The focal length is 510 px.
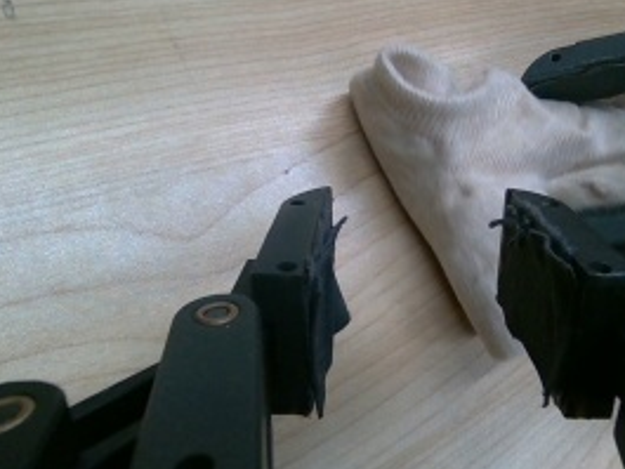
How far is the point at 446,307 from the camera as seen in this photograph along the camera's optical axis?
146 millimetres

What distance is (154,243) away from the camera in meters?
0.128

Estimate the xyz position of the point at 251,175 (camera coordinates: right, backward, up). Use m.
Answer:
(-0.016, -0.138, 0.016)

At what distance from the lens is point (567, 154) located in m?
0.142

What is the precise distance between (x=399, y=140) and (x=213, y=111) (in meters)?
0.050

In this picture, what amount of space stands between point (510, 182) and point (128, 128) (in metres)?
0.101

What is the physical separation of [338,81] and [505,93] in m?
0.049

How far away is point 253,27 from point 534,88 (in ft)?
0.285

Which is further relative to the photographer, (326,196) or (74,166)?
(74,166)

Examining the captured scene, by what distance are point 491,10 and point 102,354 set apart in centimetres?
16.7

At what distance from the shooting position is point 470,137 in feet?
0.429

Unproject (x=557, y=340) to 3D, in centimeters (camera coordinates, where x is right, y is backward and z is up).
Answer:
(3.8, -7.5, -1.6)

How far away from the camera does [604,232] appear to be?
0.125 meters

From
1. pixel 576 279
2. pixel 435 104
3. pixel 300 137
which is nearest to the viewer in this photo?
pixel 576 279

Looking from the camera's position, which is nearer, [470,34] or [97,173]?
[97,173]

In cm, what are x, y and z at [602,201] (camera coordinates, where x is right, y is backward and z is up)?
(8.5, -14.2, 1.0)

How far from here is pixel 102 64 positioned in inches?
5.27

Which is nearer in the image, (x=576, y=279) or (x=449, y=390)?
(x=576, y=279)

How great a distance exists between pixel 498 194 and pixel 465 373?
0.052 meters

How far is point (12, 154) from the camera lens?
12.4 centimetres

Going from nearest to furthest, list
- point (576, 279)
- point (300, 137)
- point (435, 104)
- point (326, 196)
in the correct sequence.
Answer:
point (576, 279) → point (326, 196) → point (435, 104) → point (300, 137)

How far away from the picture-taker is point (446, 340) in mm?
144

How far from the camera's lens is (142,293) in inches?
4.91
